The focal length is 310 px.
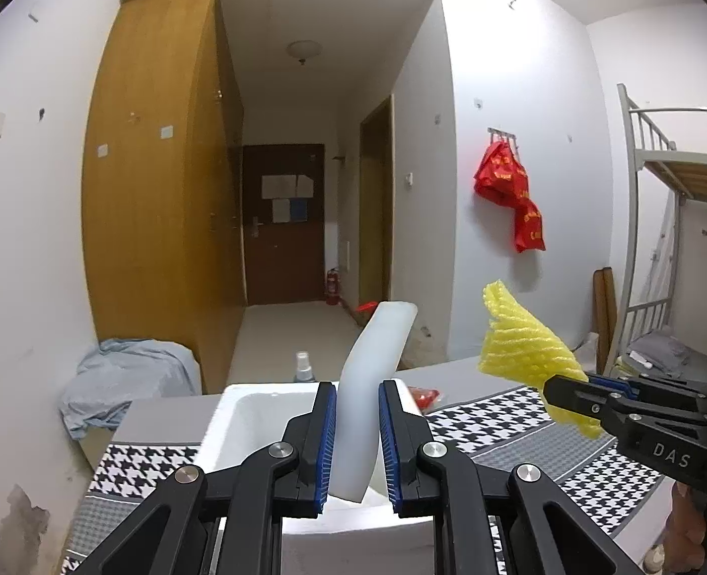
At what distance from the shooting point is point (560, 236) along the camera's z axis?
5.369ft

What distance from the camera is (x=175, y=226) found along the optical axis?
3.947 feet

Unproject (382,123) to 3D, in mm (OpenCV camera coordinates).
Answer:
(237, -1377, 2331)

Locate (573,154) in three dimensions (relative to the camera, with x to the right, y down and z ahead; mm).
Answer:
(1459, -925, 1556)

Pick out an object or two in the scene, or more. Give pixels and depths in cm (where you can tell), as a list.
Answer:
- white styrofoam box (233, 423): 23.3 cm
- white foam strip (376, 363): 13.3 cm
- small spray bottle (304, 365): 44.5 cm
- bunk bed (681, 201)

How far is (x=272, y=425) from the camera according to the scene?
0.928 ft

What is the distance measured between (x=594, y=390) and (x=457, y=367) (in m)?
0.553

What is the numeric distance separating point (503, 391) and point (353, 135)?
10.064ft

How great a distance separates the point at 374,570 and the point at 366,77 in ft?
10.617

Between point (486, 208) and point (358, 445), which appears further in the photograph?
point (486, 208)

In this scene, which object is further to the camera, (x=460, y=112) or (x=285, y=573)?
(x=460, y=112)

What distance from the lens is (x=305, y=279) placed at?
3.957m

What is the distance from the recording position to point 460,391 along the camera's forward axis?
55.6 cm

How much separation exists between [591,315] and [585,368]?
46.8 centimetres

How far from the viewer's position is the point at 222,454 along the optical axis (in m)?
0.193

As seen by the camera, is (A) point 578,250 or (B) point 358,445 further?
(A) point 578,250

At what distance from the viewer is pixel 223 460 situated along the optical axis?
19.1 cm

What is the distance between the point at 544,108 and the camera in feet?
4.694
